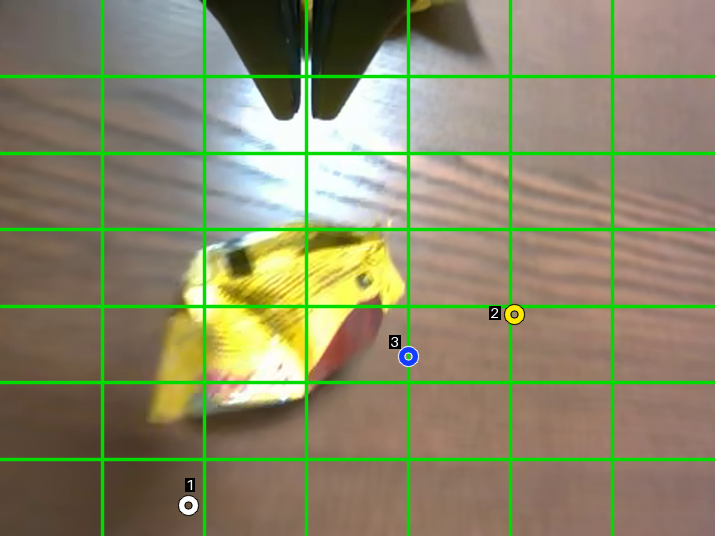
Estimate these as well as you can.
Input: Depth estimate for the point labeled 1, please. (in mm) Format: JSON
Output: {"answer_mm": 174}
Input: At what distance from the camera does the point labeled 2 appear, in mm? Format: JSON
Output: {"answer_mm": 235}
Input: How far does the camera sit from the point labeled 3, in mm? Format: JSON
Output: {"answer_mm": 213}
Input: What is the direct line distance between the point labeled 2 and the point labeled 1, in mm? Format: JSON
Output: {"answer_mm": 163}
